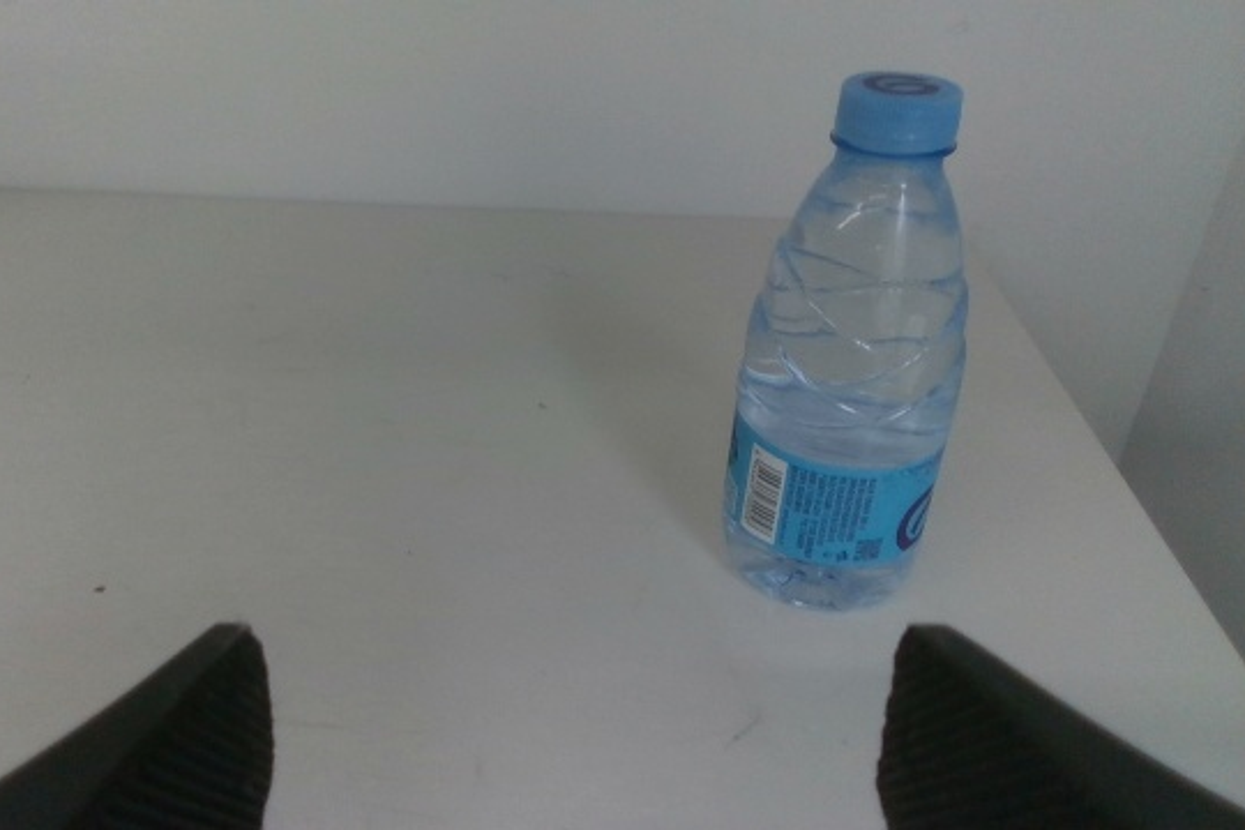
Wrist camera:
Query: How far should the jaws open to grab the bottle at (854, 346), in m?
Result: 0.061 metres
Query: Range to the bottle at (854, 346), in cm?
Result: 29.4 centimetres
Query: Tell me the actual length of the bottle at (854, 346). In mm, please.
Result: 162 millimetres
